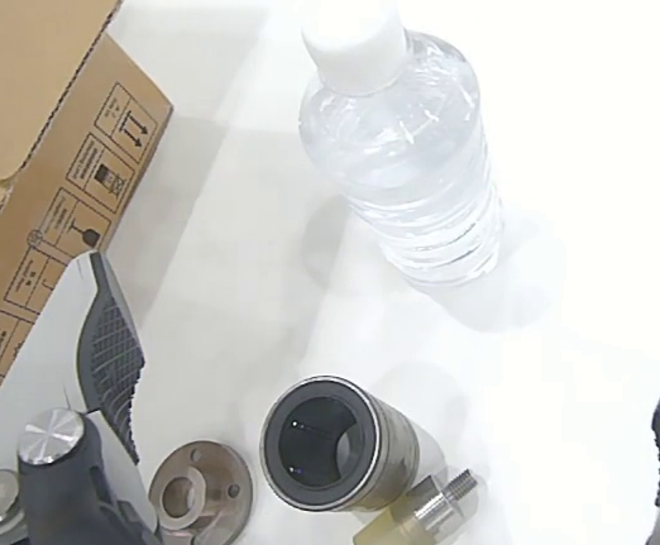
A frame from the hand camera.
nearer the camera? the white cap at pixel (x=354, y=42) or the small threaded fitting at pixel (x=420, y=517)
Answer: the white cap
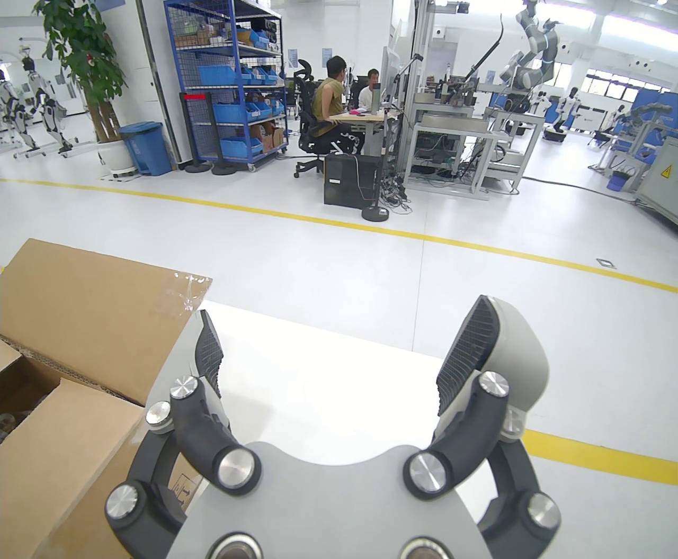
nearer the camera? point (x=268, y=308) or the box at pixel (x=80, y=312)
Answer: the box at pixel (x=80, y=312)
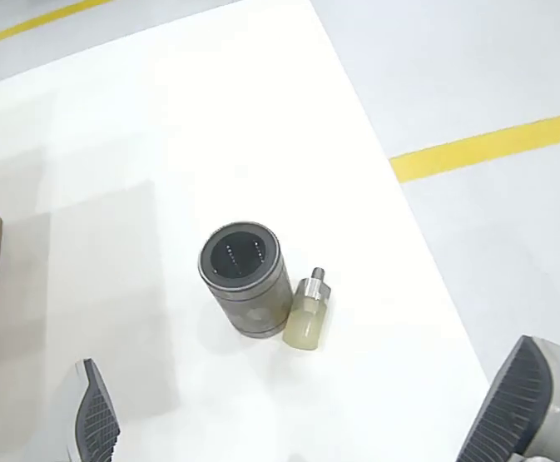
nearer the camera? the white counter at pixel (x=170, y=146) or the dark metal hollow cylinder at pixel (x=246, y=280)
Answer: the dark metal hollow cylinder
